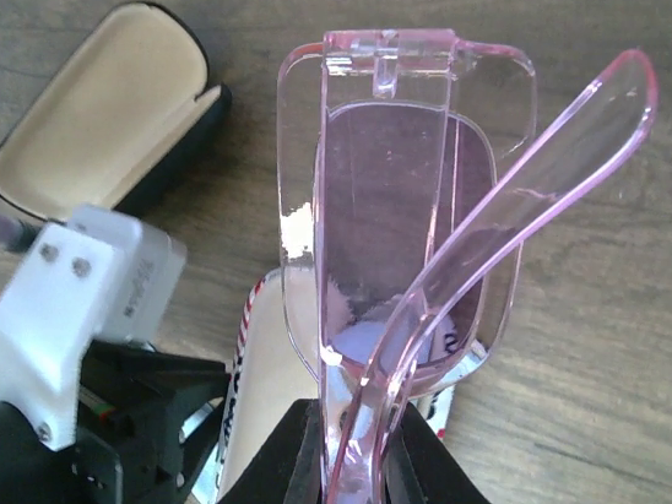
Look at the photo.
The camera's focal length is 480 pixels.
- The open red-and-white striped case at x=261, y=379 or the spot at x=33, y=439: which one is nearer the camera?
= spot at x=33, y=439
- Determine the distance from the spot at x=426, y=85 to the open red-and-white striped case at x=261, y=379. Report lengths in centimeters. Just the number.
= 17.3
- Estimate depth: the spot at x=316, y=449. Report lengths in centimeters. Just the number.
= 8.4
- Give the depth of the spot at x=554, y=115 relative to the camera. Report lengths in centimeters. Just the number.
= 20.9
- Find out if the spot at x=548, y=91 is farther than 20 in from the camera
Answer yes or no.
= no
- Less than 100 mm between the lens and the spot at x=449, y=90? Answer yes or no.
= yes
